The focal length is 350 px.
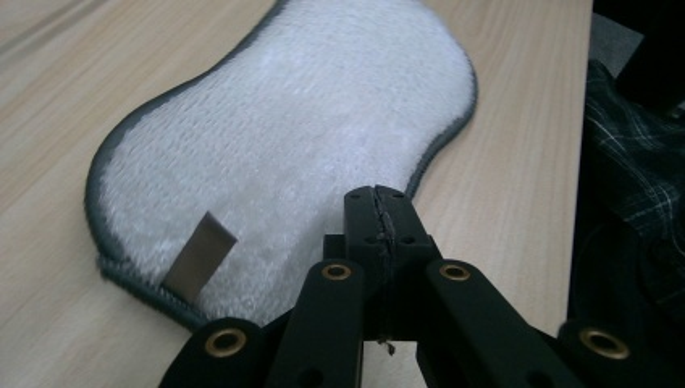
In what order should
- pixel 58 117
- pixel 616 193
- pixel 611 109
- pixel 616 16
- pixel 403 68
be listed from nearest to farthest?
pixel 58 117 → pixel 403 68 → pixel 616 193 → pixel 611 109 → pixel 616 16

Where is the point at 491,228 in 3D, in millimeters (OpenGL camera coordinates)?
(61, -14, -142)

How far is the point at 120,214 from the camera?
0.378 ft

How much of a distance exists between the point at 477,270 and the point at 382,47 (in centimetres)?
13.3

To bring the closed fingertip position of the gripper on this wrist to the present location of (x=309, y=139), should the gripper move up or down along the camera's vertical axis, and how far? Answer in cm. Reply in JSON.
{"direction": "up", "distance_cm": 2.8}

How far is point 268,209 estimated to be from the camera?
0.358 feet

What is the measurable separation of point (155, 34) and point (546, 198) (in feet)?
0.613

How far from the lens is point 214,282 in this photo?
10.7 cm

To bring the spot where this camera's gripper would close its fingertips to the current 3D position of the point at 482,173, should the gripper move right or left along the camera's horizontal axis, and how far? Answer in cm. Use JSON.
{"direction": "right", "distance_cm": 5.1}

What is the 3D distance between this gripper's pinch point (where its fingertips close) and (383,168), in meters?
0.034

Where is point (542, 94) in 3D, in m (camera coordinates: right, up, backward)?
(0.108, 0.053, -0.186)

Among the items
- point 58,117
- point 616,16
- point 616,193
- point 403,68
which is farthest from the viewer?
point 616,16

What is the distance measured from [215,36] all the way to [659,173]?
0.273 meters

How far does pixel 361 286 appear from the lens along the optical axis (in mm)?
65

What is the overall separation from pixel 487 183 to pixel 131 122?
0.476 feet

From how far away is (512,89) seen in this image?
183 millimetres

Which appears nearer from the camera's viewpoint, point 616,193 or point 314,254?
point 314,254

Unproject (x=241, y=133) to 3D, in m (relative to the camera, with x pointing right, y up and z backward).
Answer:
(-0.038, 0.023, -0.135)

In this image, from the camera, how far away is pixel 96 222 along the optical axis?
0.112 metres

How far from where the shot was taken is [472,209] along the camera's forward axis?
144 millimetres

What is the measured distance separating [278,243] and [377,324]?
0.038 m

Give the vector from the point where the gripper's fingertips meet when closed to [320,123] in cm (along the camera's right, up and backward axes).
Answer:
(-1.9, 3.5, -3.1)

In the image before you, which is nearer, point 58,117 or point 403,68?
point 58,117

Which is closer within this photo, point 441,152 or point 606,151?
point 441,152

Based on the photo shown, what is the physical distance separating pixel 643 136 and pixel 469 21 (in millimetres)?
166

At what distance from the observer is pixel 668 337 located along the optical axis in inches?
7.44

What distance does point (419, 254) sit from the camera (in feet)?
0.248
